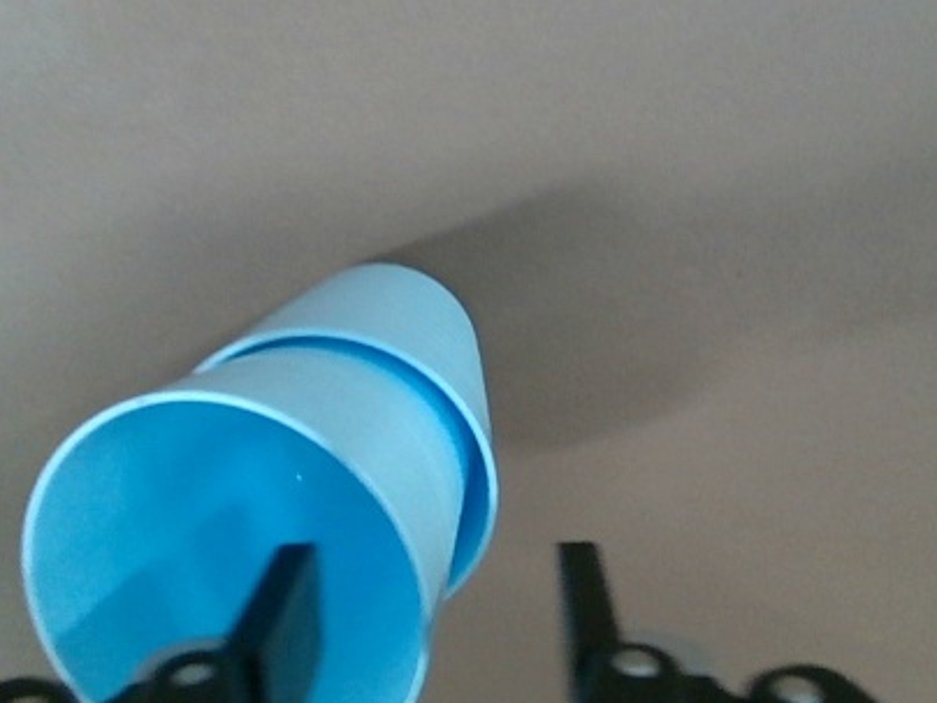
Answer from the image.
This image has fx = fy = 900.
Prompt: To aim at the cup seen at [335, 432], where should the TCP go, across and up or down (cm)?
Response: 1.6 centimetres to the left, then 3.3 centimetres up.

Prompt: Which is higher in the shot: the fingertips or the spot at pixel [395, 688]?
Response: The fingertips.

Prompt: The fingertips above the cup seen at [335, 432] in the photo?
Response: No.

